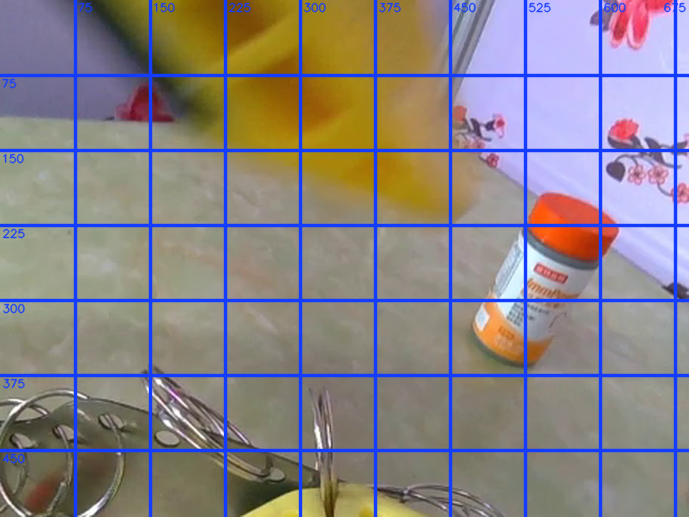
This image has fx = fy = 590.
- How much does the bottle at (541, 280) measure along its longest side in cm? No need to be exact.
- Roughly 11 centimeters
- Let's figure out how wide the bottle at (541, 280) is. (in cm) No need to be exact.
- Roughly 5 centimeters
